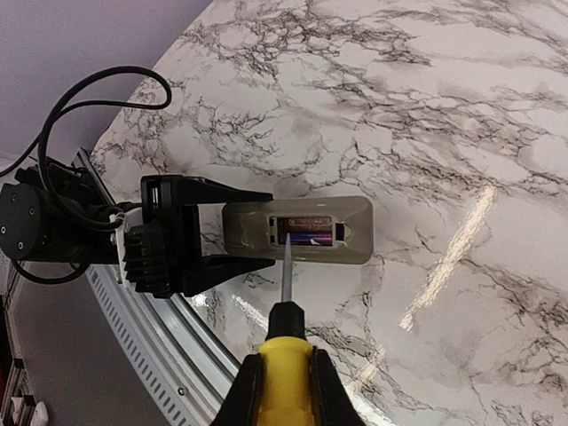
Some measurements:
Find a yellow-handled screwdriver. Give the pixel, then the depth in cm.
[286, 351], 8.6cm
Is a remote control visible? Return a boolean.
true
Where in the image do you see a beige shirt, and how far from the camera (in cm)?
The camera can't see the beige shirt from here.
